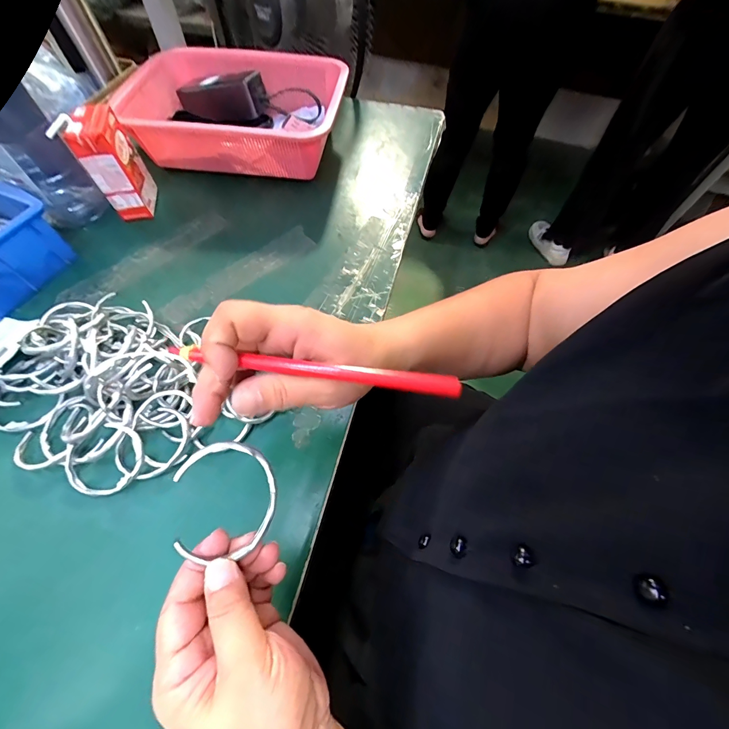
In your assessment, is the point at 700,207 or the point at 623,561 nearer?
the point at 623,561

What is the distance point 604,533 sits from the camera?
0.158 m

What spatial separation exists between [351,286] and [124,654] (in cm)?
37.6

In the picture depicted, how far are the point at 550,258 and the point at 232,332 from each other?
59.74 inches

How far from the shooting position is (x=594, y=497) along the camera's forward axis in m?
0.168

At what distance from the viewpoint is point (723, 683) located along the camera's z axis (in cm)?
11.8

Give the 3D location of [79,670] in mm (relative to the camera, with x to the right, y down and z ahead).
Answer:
(-201, 216, 243)

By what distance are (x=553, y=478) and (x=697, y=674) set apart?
8.1 centimetres

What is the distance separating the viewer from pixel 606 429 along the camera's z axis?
178 mm

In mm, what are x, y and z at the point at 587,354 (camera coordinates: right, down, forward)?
(136, -6, 209)

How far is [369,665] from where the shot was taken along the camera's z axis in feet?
0.997

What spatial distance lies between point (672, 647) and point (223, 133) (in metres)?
0.589

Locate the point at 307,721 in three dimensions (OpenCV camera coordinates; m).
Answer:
(-0.028, 0.173, 0.167)

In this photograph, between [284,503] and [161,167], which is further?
[161,167]

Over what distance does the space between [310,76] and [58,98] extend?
1.243ft

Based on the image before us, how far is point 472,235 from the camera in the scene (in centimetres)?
145.1

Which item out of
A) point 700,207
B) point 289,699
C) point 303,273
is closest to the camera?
point 289,699

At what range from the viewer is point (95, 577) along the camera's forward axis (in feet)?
0.884

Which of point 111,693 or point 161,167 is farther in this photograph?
point 161,167

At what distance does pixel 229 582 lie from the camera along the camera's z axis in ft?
0.605

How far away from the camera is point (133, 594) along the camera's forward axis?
10.36 inches

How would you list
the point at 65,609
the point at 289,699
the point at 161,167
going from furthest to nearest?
the point at 161,167 > the point at 65,609 > the point at 289,699
